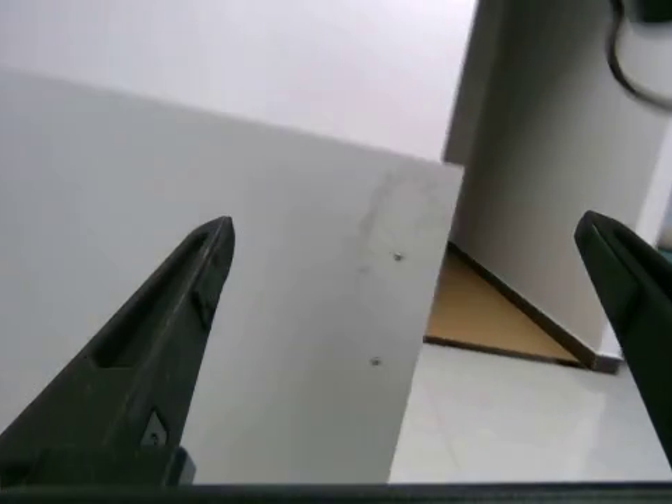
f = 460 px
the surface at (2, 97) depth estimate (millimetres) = 303
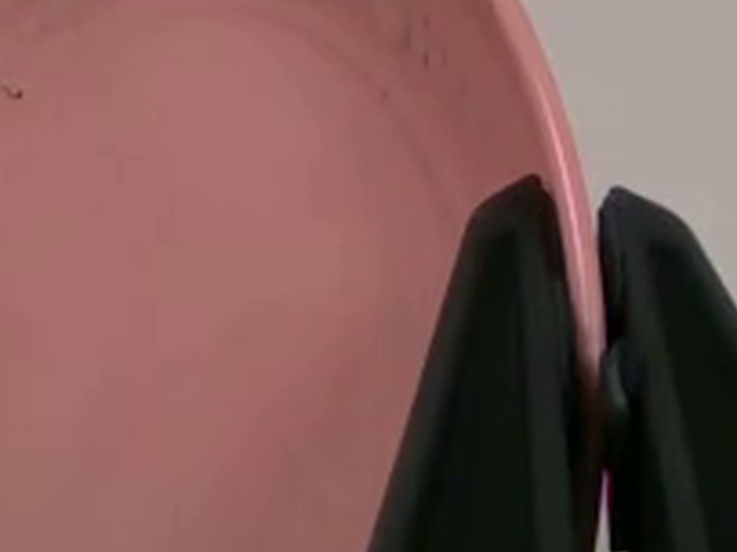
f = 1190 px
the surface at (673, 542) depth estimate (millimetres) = 78
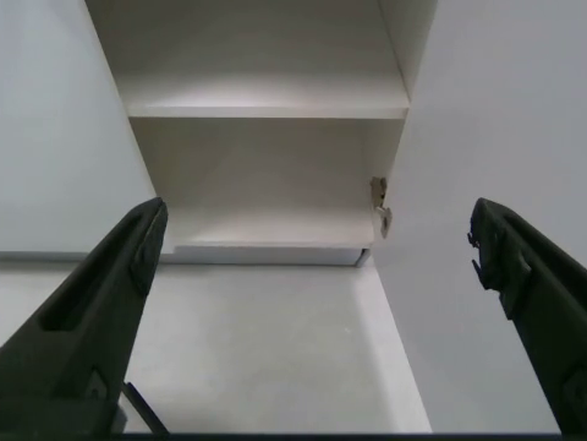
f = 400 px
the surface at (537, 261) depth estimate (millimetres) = 93
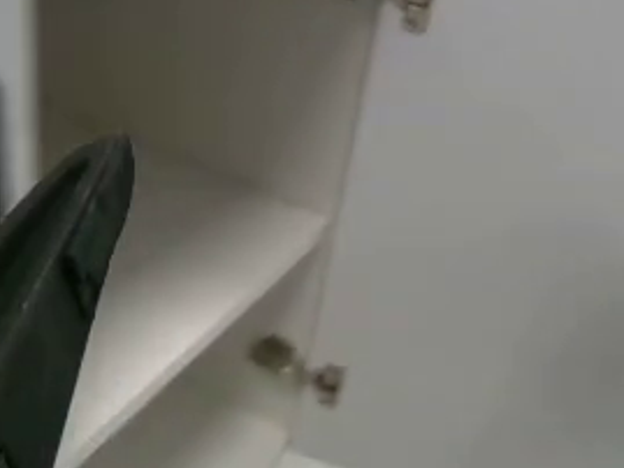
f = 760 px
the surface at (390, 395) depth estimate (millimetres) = 785
